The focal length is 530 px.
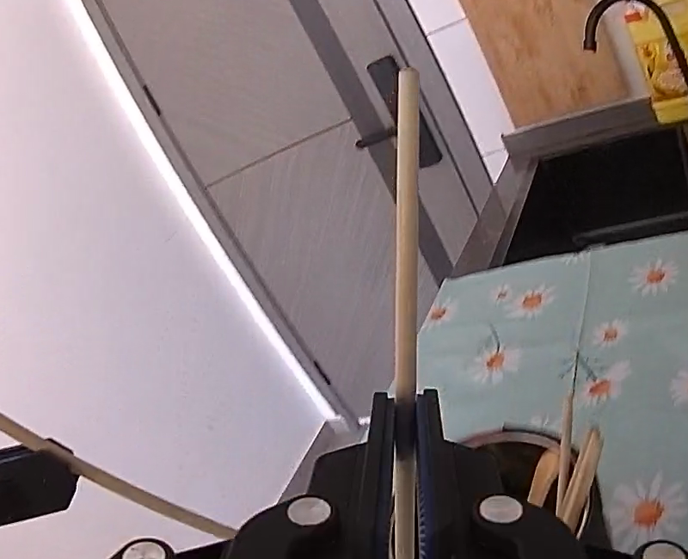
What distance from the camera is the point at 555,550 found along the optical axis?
68 millimetres

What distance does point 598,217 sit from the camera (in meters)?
0.999

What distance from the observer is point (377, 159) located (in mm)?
1309

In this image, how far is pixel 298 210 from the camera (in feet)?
4.978

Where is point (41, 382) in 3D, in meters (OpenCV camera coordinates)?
(-0.829, 0.274, 1.250)

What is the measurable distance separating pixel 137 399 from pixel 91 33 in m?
1.160

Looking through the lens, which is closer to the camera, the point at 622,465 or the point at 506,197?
the point at 622,465

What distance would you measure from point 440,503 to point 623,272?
0.580 m

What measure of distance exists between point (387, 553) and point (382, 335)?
5.276 ft

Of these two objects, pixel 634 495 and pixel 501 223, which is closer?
pixel 634 495

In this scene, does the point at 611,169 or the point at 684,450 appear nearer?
the point at 684,450

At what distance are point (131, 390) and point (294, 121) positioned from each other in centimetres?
90.1

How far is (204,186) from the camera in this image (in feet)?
5.300

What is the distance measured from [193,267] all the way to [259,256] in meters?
0.222

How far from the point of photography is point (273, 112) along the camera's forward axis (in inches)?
53.43

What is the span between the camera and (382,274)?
4.997ft

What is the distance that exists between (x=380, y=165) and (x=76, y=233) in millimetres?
887

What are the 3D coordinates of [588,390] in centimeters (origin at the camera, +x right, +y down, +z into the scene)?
(22.7, 10.5, 44.9)

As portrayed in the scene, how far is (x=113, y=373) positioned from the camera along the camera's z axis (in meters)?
1.421

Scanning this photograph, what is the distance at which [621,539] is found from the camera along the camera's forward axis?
30.8 centimetres

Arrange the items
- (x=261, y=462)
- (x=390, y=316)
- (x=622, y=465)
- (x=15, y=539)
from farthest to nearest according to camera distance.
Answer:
(x=261, y=462)
(x=390, y=316)
(x=15, y=539)
(x=622, y=465)

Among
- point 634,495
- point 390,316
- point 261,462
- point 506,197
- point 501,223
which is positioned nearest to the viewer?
point 634,495

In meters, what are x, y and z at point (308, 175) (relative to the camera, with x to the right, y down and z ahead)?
(-0.100, -0.283, 1.431)
